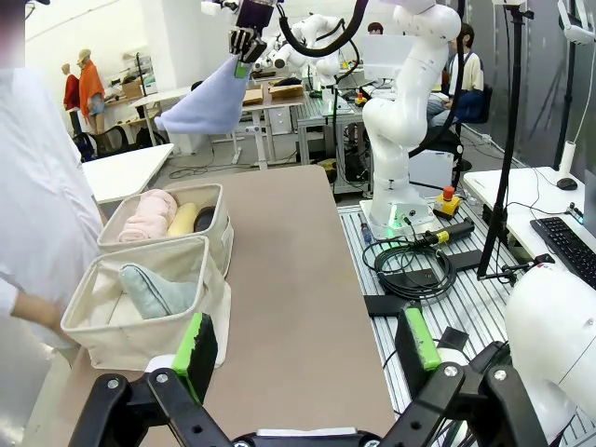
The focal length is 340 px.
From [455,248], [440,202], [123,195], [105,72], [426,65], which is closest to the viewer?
[426,65]

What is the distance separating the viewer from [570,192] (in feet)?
3.363

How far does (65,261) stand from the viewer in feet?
2.188

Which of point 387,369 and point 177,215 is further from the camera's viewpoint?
point 177,215

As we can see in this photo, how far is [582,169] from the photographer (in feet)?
5.971

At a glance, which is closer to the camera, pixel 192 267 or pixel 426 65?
pixel 192 267

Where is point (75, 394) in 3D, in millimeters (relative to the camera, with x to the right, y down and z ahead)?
(-416, 314, 480)

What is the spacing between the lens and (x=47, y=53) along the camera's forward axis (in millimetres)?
3483

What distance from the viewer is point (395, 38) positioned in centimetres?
223.9

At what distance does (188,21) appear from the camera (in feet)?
12.208

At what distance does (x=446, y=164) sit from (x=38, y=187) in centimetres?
241.9

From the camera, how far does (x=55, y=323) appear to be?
1.997 feet

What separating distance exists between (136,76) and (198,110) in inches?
169.49

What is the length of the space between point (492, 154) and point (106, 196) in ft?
13.061

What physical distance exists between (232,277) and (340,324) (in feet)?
0.884

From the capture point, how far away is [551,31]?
189.8 cm

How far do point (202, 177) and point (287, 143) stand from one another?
127.9 centimetres

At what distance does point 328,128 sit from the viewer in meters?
3.401

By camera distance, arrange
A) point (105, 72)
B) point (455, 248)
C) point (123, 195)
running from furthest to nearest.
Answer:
point (105, 72) > point (123, 195) > point (455, 248)

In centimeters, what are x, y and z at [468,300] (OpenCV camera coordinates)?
(44.6, 19.0, 78.7)

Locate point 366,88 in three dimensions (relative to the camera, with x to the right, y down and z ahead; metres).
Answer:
(0.600, -1.203, 2.722)

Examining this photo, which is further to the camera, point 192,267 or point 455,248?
point 455,248

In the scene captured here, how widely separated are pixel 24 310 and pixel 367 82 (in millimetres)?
3096
